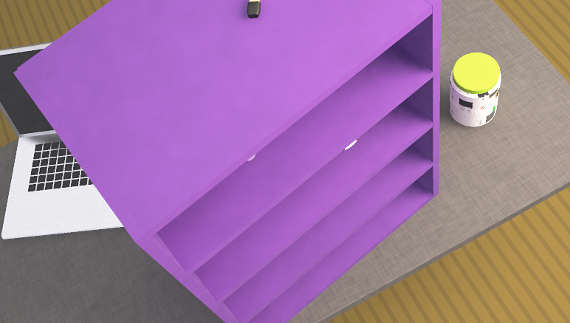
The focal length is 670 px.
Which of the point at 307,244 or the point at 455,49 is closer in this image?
the point at 307,244

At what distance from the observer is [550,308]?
170.5 centimetres

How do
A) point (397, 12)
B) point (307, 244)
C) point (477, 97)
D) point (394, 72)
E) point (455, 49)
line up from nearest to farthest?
point (397, 12) → point (394, 72) → point (307, 244) → point (477, 97) → point (455, 49)

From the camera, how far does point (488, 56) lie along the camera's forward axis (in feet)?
3.90

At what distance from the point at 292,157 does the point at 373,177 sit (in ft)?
0.95

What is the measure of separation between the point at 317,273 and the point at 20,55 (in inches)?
28.07

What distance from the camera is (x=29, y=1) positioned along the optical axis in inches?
101.75

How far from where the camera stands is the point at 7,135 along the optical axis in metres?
2.30

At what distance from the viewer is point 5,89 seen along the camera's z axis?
4.499 feet

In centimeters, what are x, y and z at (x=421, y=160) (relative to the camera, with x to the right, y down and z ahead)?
(22.5, -0.1, 110.6)

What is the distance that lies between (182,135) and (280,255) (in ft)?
1.29

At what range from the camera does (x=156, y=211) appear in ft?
2.32

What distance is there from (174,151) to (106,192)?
0.280 feet

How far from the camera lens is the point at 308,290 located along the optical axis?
1180 millimetres

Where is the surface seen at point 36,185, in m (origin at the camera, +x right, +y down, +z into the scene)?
(-0.515, 0.050, 1.395)

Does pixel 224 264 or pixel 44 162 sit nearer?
pixel 224 264

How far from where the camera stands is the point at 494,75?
1170mm
